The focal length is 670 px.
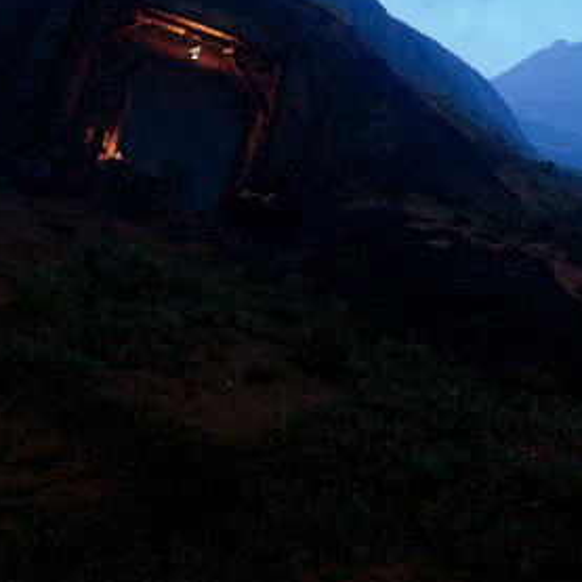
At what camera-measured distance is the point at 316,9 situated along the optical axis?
837 inches

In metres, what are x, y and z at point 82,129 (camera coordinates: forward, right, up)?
(18.38, -5.61, 4.35)

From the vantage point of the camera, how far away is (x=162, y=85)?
22.9 metres

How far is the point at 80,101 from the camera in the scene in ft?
60.0

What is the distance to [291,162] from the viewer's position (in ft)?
59.2

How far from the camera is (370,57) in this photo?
20781mm

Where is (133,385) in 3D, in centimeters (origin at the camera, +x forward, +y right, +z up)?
(453, -106, -64)

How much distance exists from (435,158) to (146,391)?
1636cm

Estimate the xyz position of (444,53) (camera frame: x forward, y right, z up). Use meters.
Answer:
(73.54, 16.67, 25.72)

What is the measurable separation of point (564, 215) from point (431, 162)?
12.7 ft

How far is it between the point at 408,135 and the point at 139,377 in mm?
16197

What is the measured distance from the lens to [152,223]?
14.9 m

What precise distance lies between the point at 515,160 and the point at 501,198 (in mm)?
4587

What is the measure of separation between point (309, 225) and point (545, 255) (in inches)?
217

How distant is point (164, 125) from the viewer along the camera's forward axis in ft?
106

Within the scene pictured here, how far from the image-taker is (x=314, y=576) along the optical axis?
108 inches

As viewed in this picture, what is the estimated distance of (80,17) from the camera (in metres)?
15.6
